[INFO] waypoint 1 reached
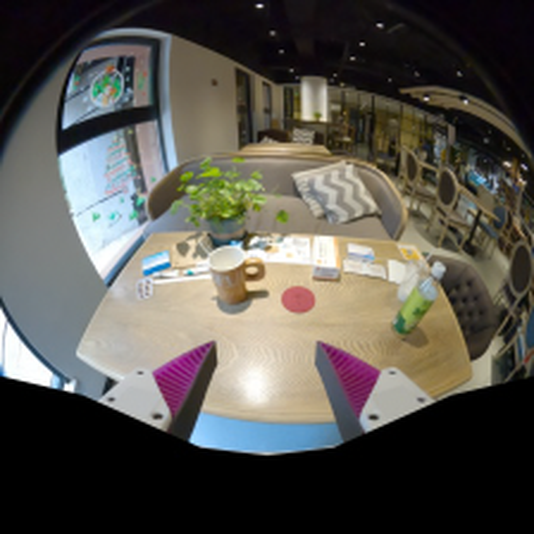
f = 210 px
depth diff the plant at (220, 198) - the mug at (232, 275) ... 13.7 centimeters
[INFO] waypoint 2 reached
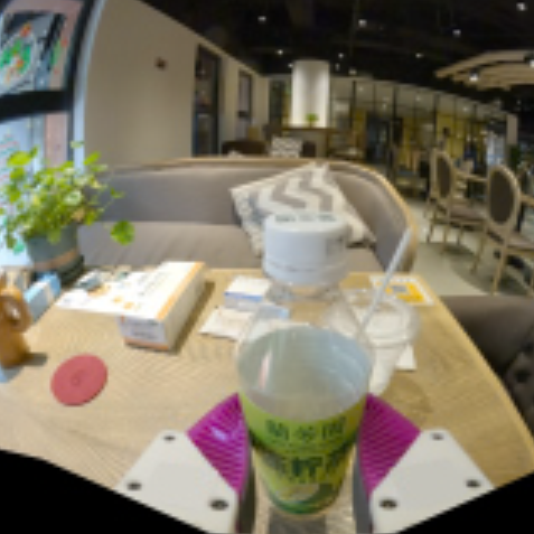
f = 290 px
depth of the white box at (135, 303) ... 35.5 centimeters
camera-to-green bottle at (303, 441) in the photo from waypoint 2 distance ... 9.4 centimeters
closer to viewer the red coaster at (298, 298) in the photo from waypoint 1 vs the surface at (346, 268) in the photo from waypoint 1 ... The red coaster at (298, 298) in the photo from waypoint 1
